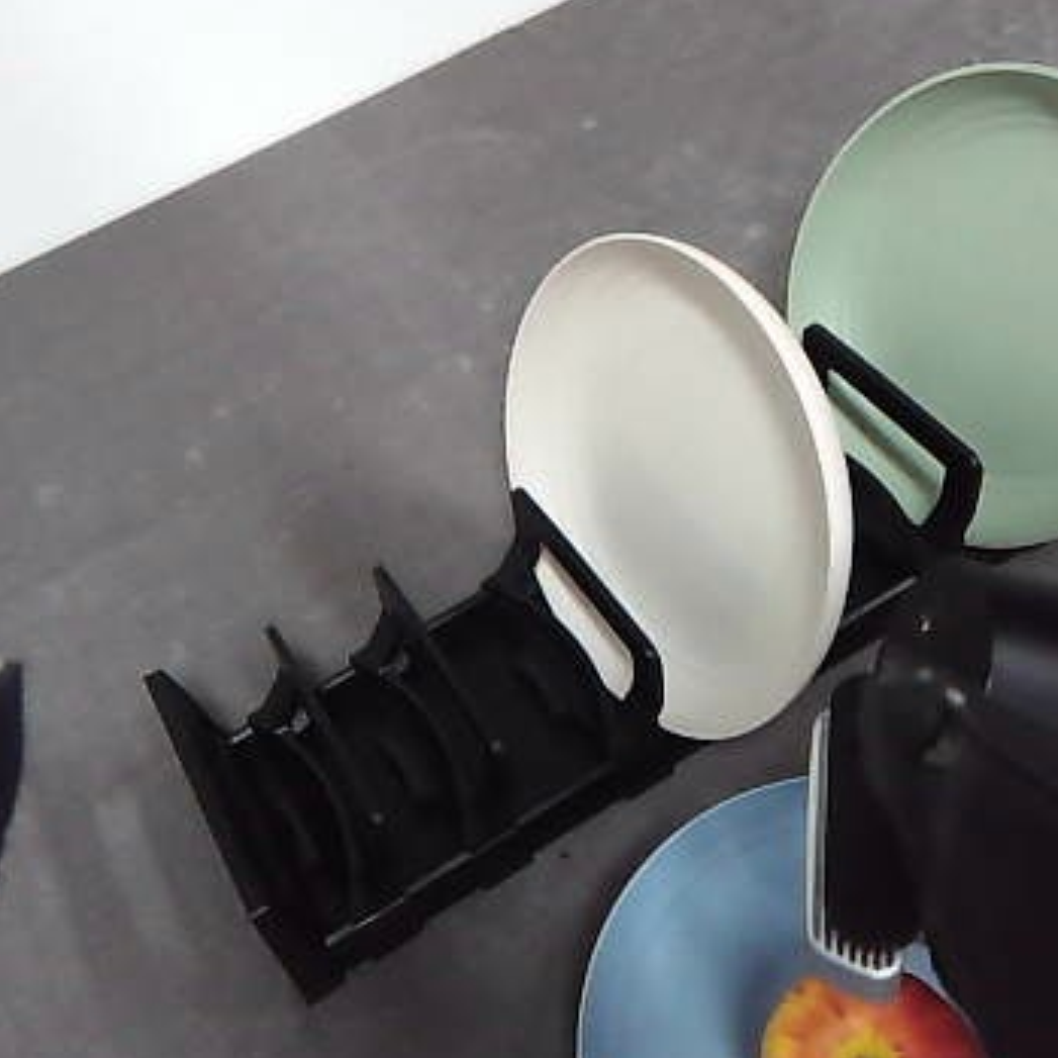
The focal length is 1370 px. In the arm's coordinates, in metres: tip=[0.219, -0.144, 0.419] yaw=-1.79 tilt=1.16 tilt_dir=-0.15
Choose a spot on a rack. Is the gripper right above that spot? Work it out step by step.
Rack: at (368, 816)
Going straight down, the gripper lands: below the image
Error right in the image ≈ -0.098 m
Error up in the image ≈ 0.207 m
Image right, in the arm's axes = (cos(yaw), sin(yaw)) = (cos(-1.79), sin(-1.79)) = (-0.217, -0.976)
Image up, in the arm's axes = (-sin(yaw), cos(yaw)) = (0.976, -0.217)
Move = error right * image right + error up * image up = -0.098 * (-0.217, -0.976) + 0.207 * (0.976, -0.217) = (0.223, 0.051) m
New position = tip + move = (0.219, -0.144) + (0.223, 0.051) = (0.442, -0.093) m
Length of the move = sqrt(0.223^2 + 0.051^2) = 0.229 m
Lined up (within 0.02 m)? 0.229 >= 0.02, so no
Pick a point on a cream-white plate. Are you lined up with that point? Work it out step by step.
Cream-white plate: at (671, 480)
Going straight down, the gripper lands: below the image
Error right in the image ≈ 0.039 m
Error up in the image ≈ 0.307 m
Image right, in the arm's axes = (cos(yaw), sin(yaw)) = (cos(-1.79), sin(-1.79)) = (-0.217, -0.976)
Image up, in the arm's axes = (-sin(yaw), cos(yaw)) = (0.976, -0.217)
Move = error right * image right + error up * image up = 0.039 * (-0.217, -0.976) + 0.307 * (0.976, -0.217) = (0.291, -0.105) m
New position = tip + move = (0.219, -0.144) + (0.291, -0.105) = (0.510, -0.249) m
Length of the move = sqrt(0.291^2 + (-0.105)^2) = 0.309 m
Lined up (within 0.02 m)? 0.309 >= 0.02, so no
